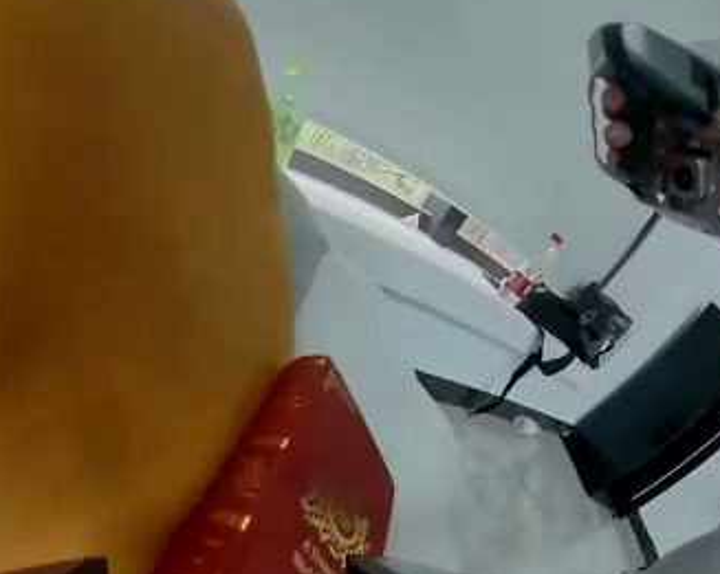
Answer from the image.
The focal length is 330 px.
How far into the scene is the spot at pixel 467,346, counting from the camera? I need it in mm. No need to be exact. Answer: 1079 mm.
What's the depth to the spot at pixel 450,221? I need it in mm. No need to be exact. Answer: 1171 mm.
I'd like the distance from the camera to the spot at pixel 445,359. I need it in mm. No need to be exact. Answer: 1113 mm.
Judging from the image, how far is the spot at pixel 476,260 from the spot at pixel 498,192? I need it in mm. No need to be exact. Answer: 299 mm.
How far from the camera would you say the spot at pixel 476,260 is? I need it in mm. No need to be exact. Answer: 1270 mm.
